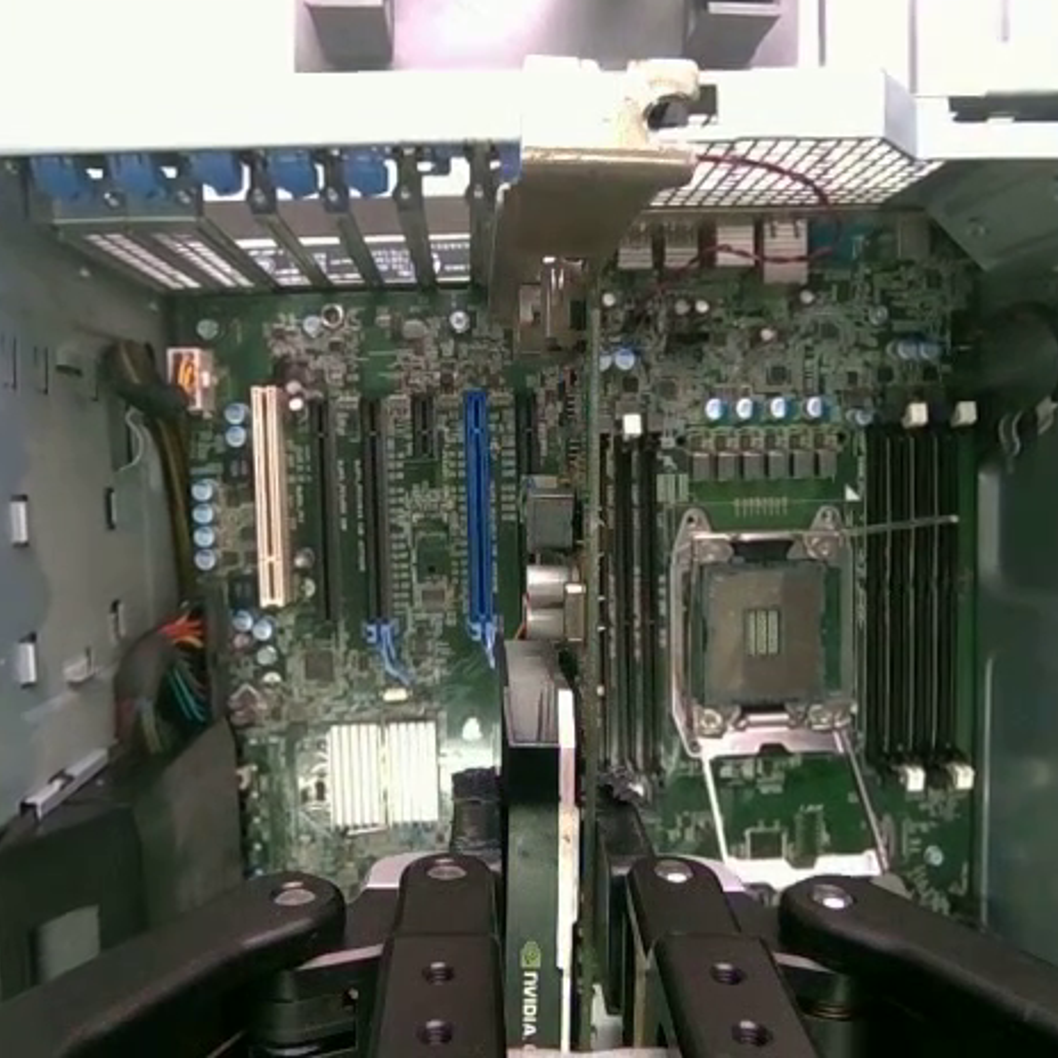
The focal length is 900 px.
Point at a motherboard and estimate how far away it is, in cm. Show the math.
Position in the image: (735, 432)
Opposite edges: (202, 581), (973, 563)
Apparent size = √((973 − 202)² + (581 − 563)²) = 771 px
Physical size ≈ 31.6 cm
Depth = focal length × physical size / apparent size = 900 × 31.6 / 771 = 36.9 cm
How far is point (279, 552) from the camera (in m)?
0.353
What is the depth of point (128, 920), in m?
0.255
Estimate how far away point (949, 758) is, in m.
0.368
